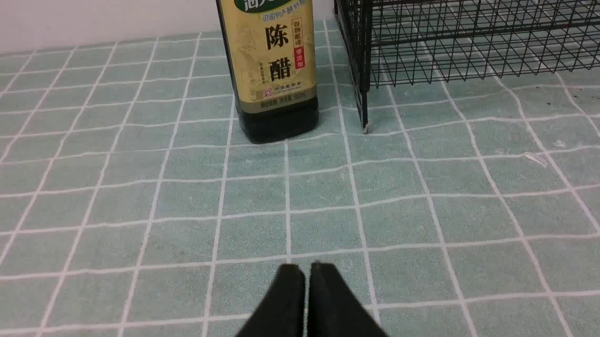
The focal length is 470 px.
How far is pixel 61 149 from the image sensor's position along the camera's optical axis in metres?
0.404

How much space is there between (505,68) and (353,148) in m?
0.186

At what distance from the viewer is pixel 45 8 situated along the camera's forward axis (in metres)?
0.532

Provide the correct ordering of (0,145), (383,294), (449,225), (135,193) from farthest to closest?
(0,145), (135,193), (449,225), (383,294)

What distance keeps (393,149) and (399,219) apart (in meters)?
0.078

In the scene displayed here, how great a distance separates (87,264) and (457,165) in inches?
10.55

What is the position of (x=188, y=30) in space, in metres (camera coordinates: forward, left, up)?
(0.565, 0.132, 0.163)

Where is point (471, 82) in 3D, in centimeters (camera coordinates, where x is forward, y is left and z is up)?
(44.4, -15.9, 7.9)

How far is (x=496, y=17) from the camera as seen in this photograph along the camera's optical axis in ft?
1.627

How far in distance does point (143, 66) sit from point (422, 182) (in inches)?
13.04

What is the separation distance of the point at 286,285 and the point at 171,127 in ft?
1.128

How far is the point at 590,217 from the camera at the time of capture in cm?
30.9

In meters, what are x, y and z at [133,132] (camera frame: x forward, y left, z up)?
(0.417, 0.146, 0.032)

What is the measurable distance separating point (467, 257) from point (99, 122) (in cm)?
33.4

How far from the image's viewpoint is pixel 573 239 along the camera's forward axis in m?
0.296

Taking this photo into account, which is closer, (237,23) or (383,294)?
(383,294)

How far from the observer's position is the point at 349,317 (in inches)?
3.44

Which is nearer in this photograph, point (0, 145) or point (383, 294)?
point (383, 294)

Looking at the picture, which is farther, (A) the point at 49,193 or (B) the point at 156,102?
(B) the point at 156,102

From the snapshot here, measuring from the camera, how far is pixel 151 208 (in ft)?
1.119

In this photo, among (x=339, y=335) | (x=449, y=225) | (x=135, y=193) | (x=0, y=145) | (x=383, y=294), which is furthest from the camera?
(x=0, y=145)

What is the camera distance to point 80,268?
0.991ft

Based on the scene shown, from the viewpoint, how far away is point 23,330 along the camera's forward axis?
0.881 feet
